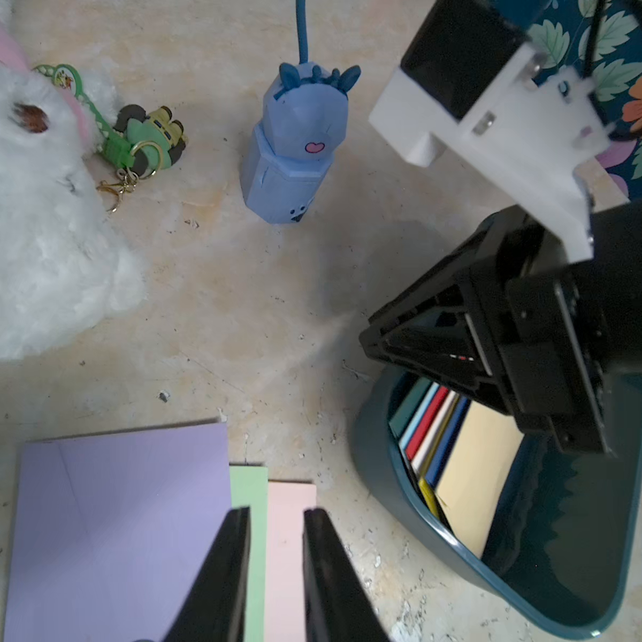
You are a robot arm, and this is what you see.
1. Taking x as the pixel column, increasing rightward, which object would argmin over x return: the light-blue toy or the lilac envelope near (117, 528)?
The lilac envelope
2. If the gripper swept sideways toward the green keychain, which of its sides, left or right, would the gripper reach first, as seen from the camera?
Right
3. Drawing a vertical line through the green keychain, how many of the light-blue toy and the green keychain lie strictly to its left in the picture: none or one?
None
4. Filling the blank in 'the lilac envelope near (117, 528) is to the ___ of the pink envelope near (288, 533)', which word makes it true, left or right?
Left
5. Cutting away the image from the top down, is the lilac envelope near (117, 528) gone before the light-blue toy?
No
